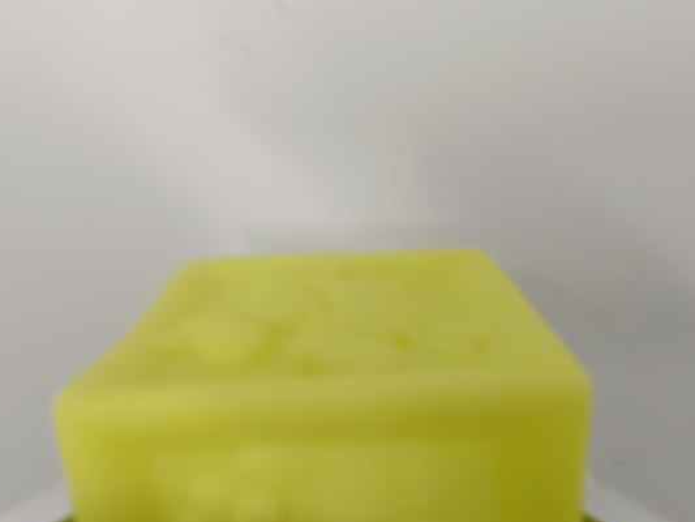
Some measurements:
(1) How far back from the lens is the point at (11, 475) (cm)? A rough figure will do. Format: JSON
Solution: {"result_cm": 16}
(2) Guess how far the point at (627, 437) is from the lens. I need it in cm. A rough figure will do. Format: JSON
Solution: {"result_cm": 15}
(3) How far off is the point at (436, 118) from whoever took this picture (cm)? A rough figure will do. Format: JSON
Solution: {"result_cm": 14}
(4) Tell me the distance from the camera to the point at (687, 77). I need it in cm. A rough figure will do. Format: JSON
Solution: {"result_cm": 14}
(5) Based on this photo, what's the distance between the point at (11, 475) and the point at (360, 46) (cm)? A rough figure will do. Format: JSON
Solution: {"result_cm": 13}
(6) What is the true 3D distance from the point at (578, 75) to the point at (687, 77) (cm)? A rough figure will do. Format: JSON
Solution: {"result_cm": 2}
(7) Depth reading at the point at (570, 90) (cm)? A rough figure will do. Format: JSON
Solution: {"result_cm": 14}
(8) Along the viewing direction, how far away is the point at (360, 46) (cm)? A rough figure will do. Format: JSON
Solution: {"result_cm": 14}
